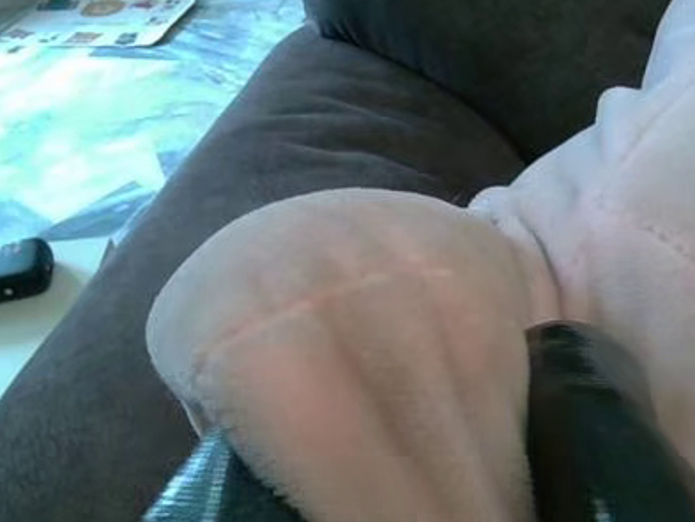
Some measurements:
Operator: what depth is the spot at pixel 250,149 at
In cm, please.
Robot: 47.9
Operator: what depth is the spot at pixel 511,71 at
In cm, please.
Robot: 53.8
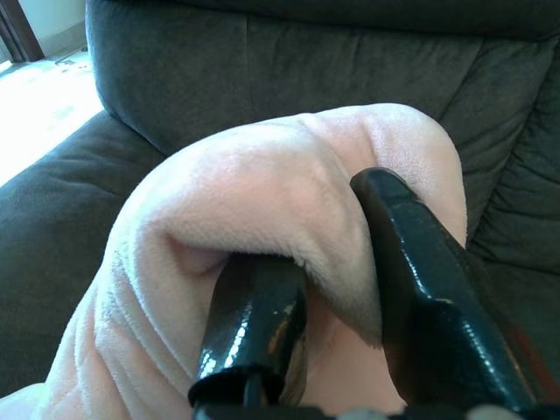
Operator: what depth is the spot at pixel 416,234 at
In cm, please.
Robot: 6.1
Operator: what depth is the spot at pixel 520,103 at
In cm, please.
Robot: 48.2
